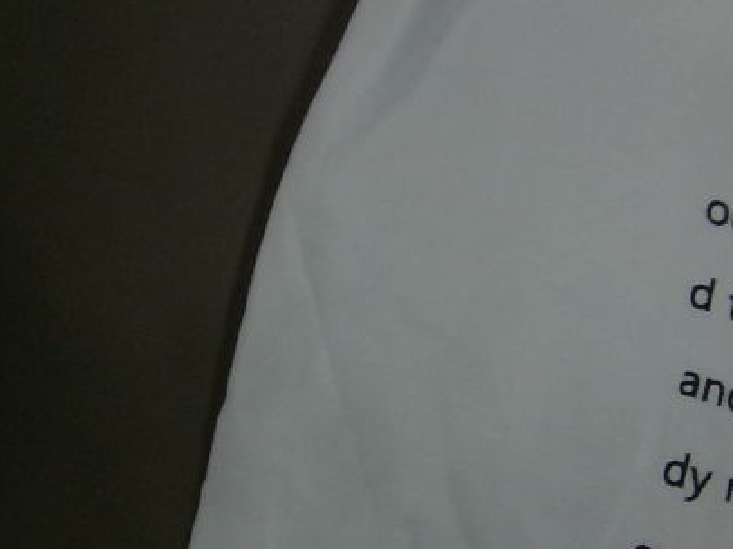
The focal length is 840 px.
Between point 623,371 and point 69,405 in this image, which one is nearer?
point 69,405

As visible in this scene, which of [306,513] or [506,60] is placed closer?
[306,513]

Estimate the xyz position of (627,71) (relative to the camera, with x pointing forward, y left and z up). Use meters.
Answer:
(0.218, -0.067, 0.052)

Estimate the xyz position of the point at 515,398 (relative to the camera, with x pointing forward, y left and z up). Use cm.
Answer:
(20.2, -3.6, -3.0)

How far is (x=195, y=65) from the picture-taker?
0.637 ft

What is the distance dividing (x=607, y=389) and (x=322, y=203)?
0.274 feet

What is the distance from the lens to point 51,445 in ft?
0.592

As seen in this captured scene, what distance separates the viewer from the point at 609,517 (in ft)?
0.665

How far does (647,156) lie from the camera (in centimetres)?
21.7

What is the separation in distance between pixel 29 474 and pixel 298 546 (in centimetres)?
6.1

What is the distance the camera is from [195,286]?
0.190 m

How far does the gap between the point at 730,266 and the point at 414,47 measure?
0.324ft

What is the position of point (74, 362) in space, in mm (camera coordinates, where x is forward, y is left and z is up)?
(183, 64, -19)

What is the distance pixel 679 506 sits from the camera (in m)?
0.207

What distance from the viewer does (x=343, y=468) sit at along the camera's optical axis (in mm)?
191

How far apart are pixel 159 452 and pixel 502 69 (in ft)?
0.404

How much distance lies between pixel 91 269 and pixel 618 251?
127mm

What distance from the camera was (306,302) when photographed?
0.194m

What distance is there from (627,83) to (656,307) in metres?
0.058

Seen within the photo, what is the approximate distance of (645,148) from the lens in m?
0.217

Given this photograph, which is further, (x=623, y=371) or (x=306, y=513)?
(x=623, y=371)
